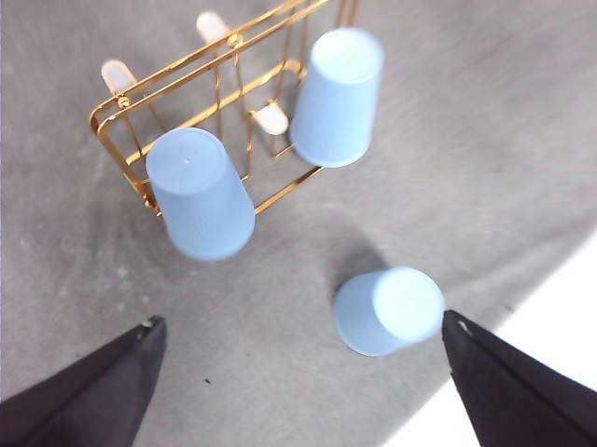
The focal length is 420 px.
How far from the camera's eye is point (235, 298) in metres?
0.430

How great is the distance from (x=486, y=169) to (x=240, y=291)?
32.1cm

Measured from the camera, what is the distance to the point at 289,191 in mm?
470

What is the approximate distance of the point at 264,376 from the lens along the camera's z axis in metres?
0.412

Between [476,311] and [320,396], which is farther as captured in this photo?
[476,311]

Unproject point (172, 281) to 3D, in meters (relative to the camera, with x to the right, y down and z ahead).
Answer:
(-0.134, 0.058, 0.427)

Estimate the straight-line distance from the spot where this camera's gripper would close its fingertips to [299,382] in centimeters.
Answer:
31.6

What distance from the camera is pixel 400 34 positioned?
550 mm

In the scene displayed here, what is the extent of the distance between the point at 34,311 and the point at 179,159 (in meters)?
0.233

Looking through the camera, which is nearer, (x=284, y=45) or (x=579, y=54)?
(x=284, y=45)

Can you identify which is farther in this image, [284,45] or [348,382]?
[284,45]

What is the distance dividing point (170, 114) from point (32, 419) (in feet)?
1.478

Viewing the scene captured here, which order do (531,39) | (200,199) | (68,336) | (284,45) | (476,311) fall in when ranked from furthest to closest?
(531,39) > (284,45) > (476,311) > (68,336) > (200,199)

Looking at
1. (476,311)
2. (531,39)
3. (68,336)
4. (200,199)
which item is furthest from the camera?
(531,39)

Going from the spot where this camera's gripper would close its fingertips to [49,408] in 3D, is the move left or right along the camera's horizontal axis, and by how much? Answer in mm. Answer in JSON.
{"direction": "left", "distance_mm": 47}

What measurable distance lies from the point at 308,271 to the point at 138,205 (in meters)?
0.192

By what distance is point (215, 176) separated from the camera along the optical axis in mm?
305

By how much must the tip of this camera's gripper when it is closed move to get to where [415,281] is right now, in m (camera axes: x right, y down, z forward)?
(0.083, 0.014, 0.199)

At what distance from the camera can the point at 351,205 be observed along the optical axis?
0.474 m

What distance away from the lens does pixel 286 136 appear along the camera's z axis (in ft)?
1.607

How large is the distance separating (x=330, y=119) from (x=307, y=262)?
0.153m

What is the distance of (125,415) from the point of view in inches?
3.96

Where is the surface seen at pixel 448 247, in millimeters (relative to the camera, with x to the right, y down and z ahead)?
(159, 26, 472)

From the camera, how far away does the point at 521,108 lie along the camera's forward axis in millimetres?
538

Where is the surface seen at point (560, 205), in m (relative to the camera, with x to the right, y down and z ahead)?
(0.301, -0.022, 0.503)

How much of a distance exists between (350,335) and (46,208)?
333 millimetres

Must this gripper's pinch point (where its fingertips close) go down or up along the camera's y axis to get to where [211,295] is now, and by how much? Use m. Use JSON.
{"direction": "down", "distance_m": 0.043}
